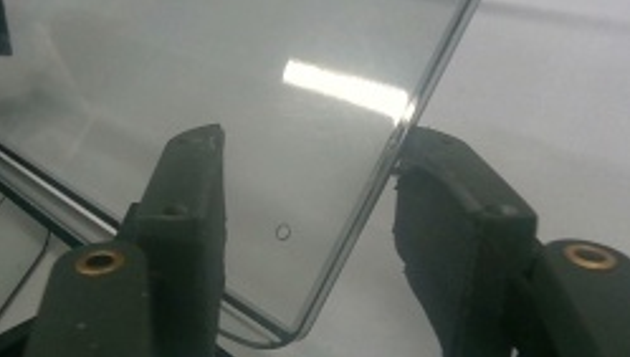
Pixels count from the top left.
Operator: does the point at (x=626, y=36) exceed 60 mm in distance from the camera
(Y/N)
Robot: Y
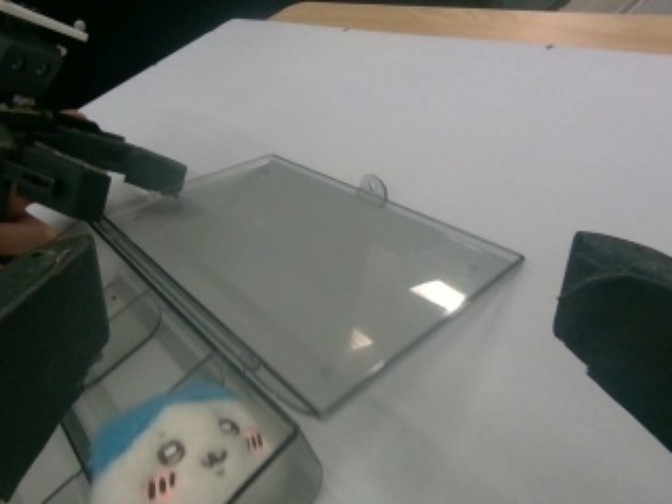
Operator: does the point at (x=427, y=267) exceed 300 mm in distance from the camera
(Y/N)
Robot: N
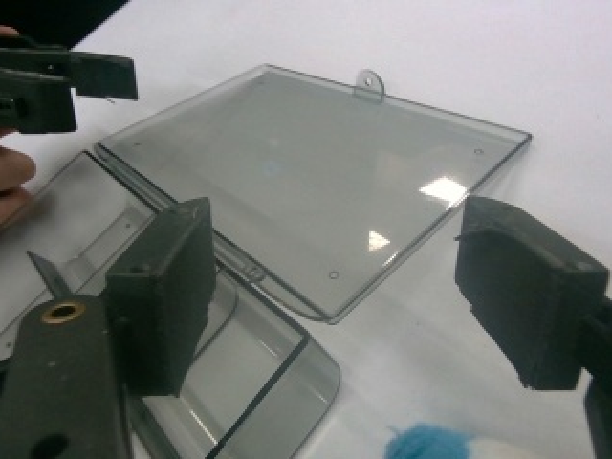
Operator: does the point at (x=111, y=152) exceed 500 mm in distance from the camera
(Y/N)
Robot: N
